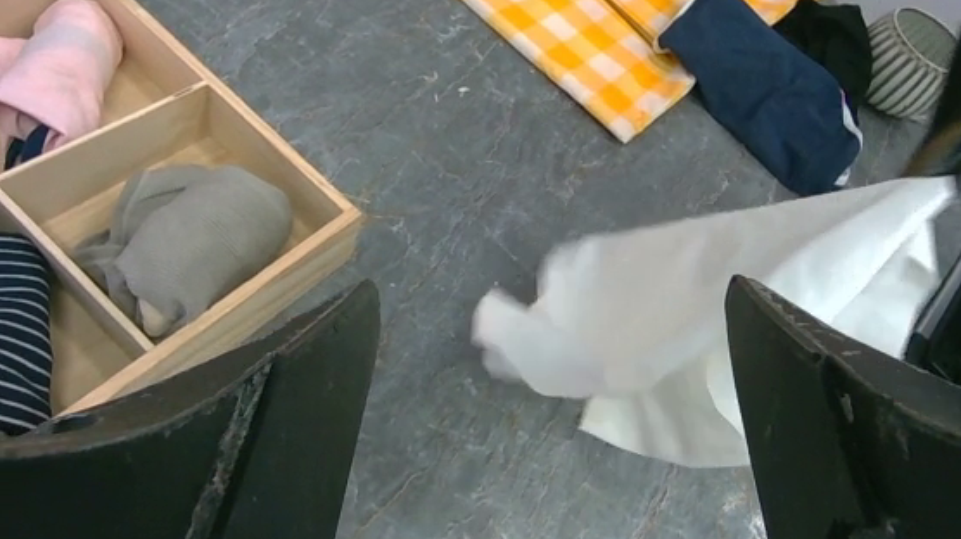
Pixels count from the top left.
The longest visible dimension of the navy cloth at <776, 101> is 19.1 centimetres.
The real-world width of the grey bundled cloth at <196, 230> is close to 8.2 centimetres.
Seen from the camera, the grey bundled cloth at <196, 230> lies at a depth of 30.2 centimetres.
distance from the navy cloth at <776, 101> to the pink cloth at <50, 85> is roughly 50.4 centimetres
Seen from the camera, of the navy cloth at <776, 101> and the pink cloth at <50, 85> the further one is the navy cloth.
